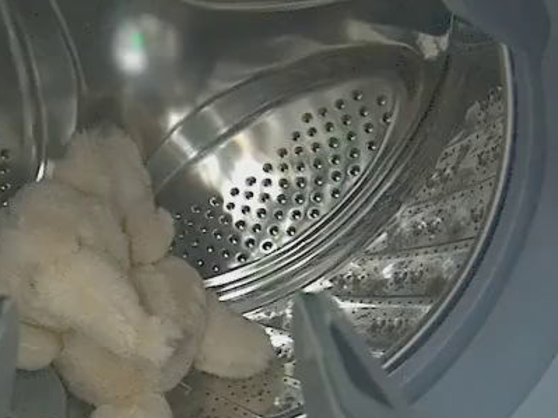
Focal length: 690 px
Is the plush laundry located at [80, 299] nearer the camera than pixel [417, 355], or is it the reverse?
Pixel [417, 355].
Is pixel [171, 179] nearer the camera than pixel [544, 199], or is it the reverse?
Pixel [544, 199].
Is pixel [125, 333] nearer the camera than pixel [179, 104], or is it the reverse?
Pixel [125, 333].
